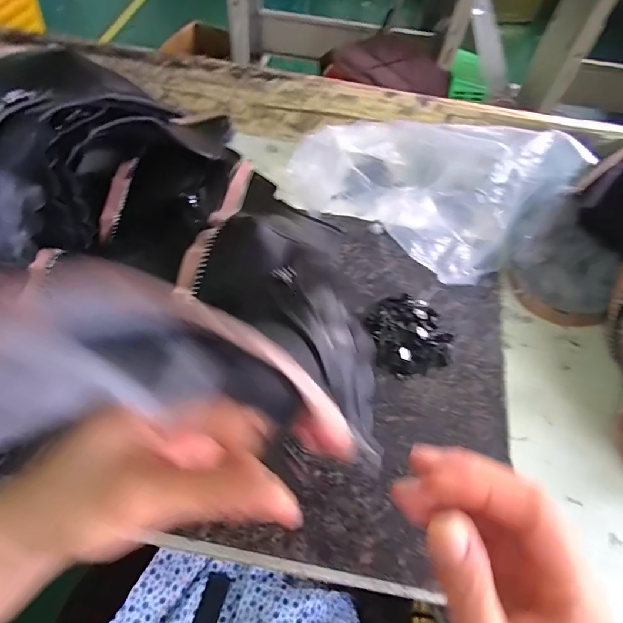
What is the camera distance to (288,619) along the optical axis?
1.433ft

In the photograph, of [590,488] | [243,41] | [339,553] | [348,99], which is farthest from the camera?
[243,41]

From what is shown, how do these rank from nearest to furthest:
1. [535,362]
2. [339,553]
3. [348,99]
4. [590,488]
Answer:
1. [339,553]
2. [590,488]
3. [535,362]
4. [348,99]

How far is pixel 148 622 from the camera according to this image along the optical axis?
412 millimetres

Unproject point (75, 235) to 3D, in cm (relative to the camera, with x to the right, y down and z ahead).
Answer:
(-21.3, -6.9, 38.4)

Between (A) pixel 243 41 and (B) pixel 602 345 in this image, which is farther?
(A) pixel 243 41

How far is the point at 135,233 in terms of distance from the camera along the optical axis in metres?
0.452

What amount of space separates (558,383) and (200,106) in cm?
59.9

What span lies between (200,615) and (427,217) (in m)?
0.498

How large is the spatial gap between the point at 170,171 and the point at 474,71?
5.637ft

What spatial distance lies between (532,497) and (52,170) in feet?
1.325

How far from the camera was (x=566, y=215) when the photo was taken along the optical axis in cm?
47.5

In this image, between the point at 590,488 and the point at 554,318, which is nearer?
the point at 590,488

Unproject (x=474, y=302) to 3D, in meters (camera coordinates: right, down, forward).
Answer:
(0.170, -0.009, 0.443)

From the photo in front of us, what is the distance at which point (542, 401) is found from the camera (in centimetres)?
41.5

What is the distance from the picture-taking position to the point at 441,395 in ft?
1.287

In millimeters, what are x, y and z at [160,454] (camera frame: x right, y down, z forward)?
(-63, 60, 179)

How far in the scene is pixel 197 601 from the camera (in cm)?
44.1

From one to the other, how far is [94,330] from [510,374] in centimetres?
40.4

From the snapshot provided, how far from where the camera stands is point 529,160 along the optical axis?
344 millimetres

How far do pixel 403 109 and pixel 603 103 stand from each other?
1.803 metres

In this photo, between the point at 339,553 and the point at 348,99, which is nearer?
the point at 339,553

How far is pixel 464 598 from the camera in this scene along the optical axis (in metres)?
0.174
